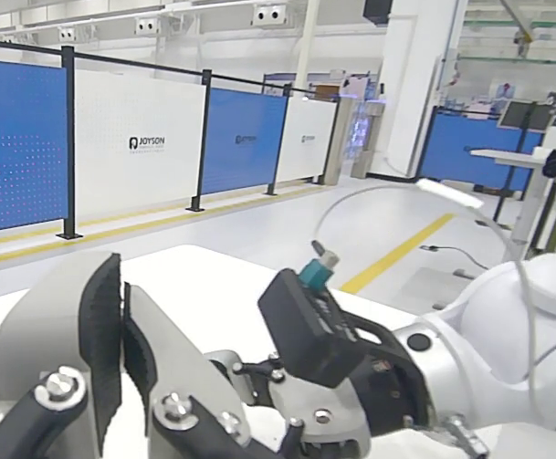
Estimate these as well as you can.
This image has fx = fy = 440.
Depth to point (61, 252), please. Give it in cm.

about 235.1 cm

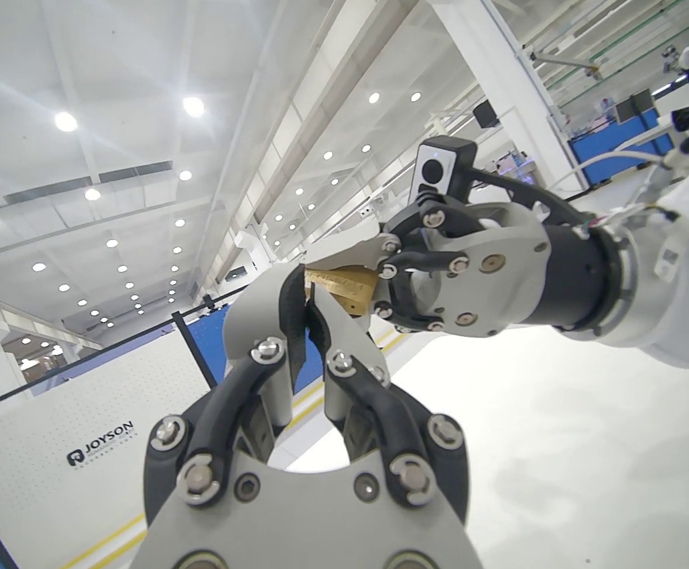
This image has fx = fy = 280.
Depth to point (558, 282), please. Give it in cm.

about 14.6 cm

